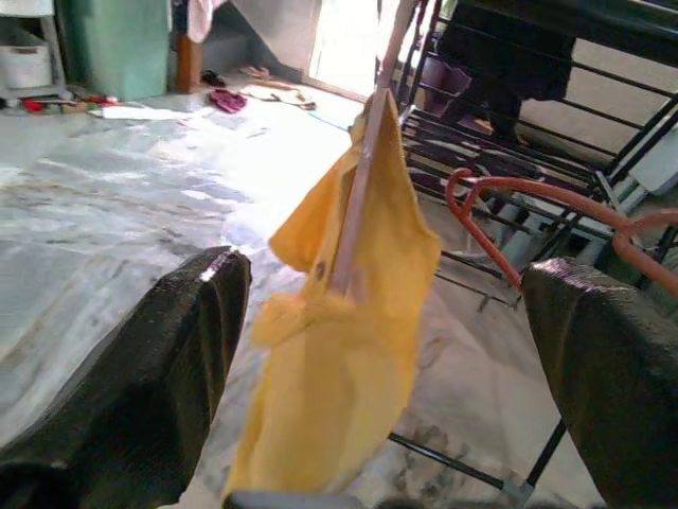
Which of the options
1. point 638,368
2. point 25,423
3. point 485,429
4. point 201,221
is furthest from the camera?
point 201,221

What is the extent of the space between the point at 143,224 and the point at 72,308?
1.180 feet

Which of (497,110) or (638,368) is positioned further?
(497,110)

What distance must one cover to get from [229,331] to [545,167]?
123.5 cm

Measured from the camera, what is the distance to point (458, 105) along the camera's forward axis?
42.16 inches

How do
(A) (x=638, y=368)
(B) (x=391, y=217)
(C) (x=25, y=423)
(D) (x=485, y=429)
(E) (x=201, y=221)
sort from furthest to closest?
(E) (x=201, y=221)
(D) (x=485, y=429)
(C) (x=25, y=423)
(B) (x=391, y=217)
(A) (x=638, y=368)

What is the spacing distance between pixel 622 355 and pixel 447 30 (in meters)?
1.020

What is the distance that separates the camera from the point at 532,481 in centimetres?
88.2

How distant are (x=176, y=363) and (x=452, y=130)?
1138mm

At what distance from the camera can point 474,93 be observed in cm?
103.0

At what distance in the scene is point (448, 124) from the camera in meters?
1.106

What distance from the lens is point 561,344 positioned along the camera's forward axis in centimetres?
8.5

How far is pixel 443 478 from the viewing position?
2.978 feet

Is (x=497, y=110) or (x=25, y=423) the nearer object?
(x=25, y=423)

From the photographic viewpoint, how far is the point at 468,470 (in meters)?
0.913

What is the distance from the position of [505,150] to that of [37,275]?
121.9cm

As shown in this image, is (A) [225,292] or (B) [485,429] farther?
(B) [485,429]

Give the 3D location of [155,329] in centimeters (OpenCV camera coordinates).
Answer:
(-2.7, 1.2, 6.5)

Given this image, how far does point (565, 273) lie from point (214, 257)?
2.86 inches

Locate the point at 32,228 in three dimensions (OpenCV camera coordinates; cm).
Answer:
(-82.0, -5.0, 115.3)

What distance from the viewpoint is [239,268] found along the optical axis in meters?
0.094

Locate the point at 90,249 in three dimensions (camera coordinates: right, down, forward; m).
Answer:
(-0.661, 0.006, 1.147)

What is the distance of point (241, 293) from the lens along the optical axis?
96 mm
